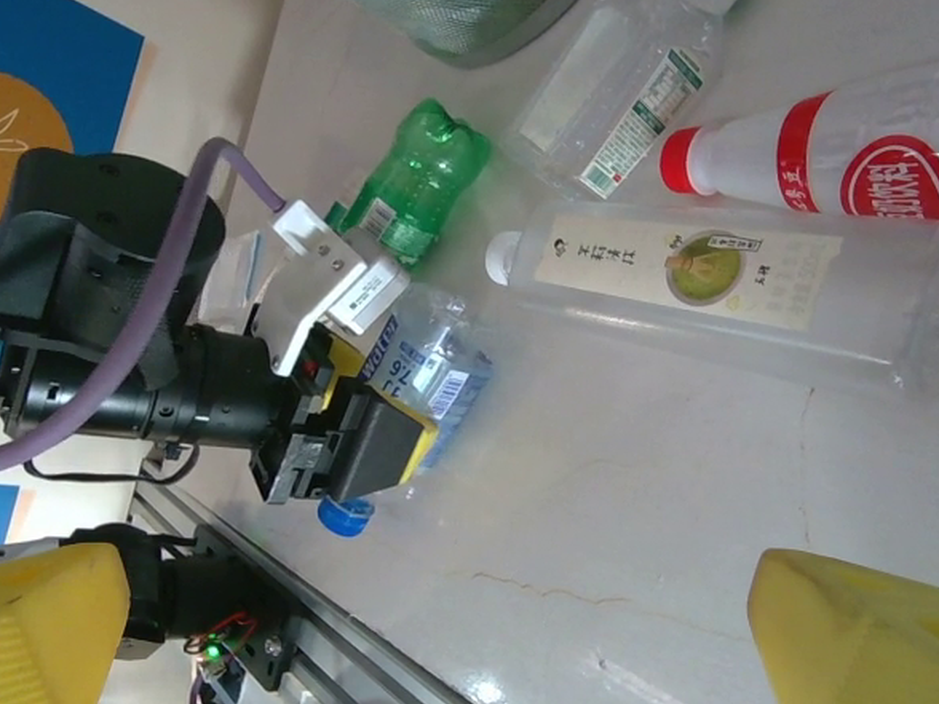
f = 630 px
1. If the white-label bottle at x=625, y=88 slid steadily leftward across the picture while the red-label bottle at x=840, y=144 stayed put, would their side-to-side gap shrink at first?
no
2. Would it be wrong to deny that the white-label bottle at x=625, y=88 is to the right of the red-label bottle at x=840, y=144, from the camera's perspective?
no
